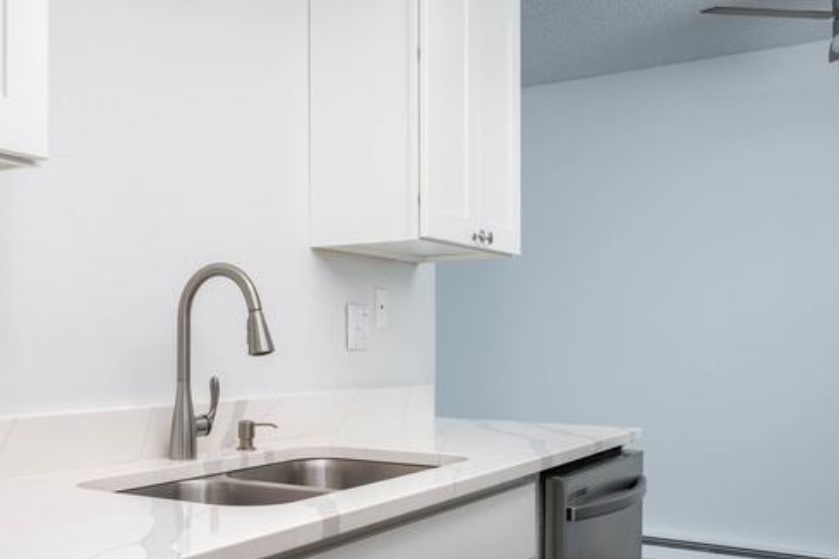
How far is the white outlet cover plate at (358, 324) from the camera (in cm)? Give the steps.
Opposite edges: (358, 303), (359, 351)
True span ≈ 12.8 cm
Span in the image = √((359 − 358)² + (351 − 303)²) = 48 px
Focal length ≈ 910 px
Distance from the camera = focal length × true span ÷ span in the image = 910 × 12.8 ÷ 48 = 242.7 cm
